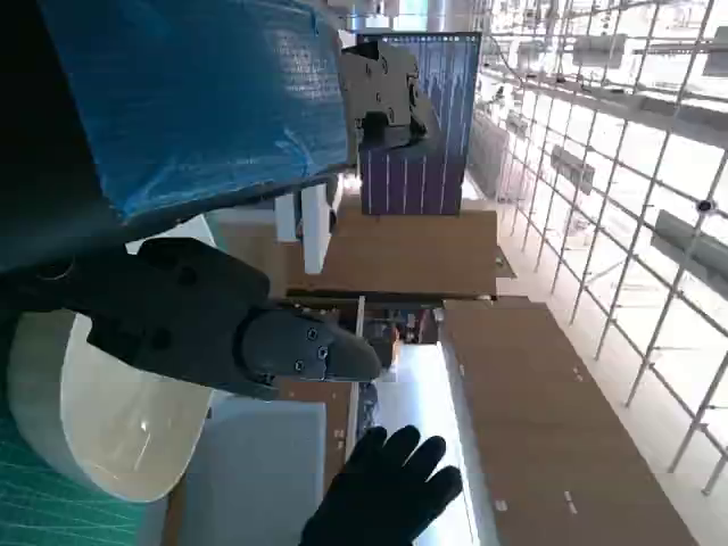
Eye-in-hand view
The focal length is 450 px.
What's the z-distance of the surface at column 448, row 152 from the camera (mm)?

It's roughly 1367 mm from the lens.

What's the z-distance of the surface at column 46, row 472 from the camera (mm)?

It's roughly 289 mm from the lens.

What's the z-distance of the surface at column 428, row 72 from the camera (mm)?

It's roughly 1277 mm from the lens.

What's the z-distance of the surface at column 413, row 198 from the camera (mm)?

It's roughly 1438 mm from the lens.

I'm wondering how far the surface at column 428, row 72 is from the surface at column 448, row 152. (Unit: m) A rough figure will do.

I'd say 0.24 m.

